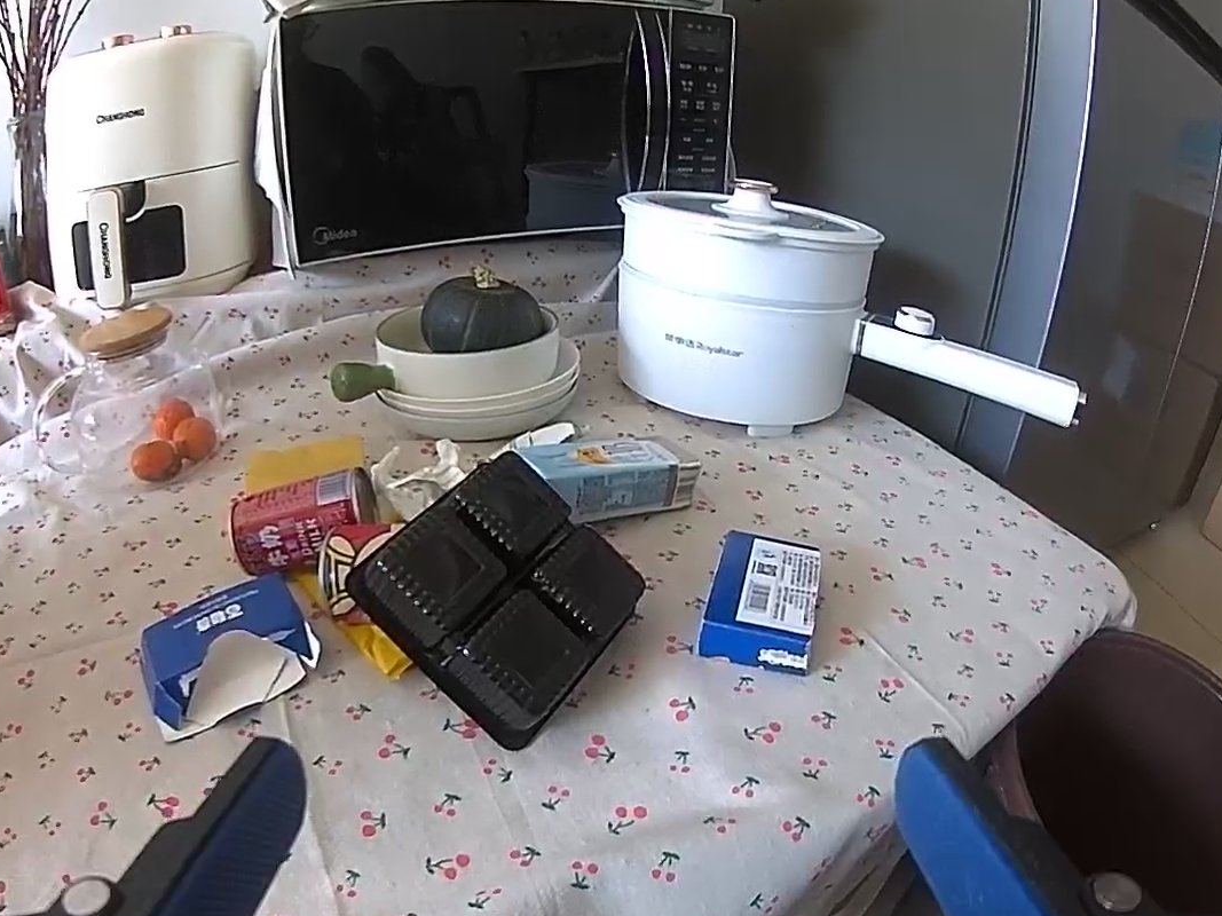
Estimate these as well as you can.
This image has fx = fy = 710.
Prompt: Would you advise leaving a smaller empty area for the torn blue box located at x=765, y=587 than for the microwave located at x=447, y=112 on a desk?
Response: Yes

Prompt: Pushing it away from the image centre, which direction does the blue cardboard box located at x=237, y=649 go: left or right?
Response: Left

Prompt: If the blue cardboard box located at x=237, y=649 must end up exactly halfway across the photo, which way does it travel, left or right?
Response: Right

